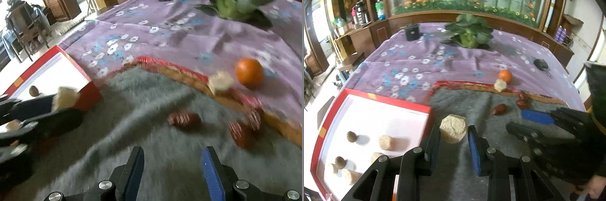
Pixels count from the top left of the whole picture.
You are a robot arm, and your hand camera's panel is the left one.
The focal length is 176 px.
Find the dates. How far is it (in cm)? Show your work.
Position in the image: (184, 118)
Opposite edges: (169, 115), (200, 125)
Apparent size = sqrt((200 - 169)**2 + (125 - 115)**2) = 33 px
Real size ~ 3.2 cm
Depth = focal length * real size / apparent size = 176 * 3.2 / 33 = 17.1 cm
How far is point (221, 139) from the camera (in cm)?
15.8
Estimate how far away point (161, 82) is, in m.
0.212
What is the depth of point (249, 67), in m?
0.175
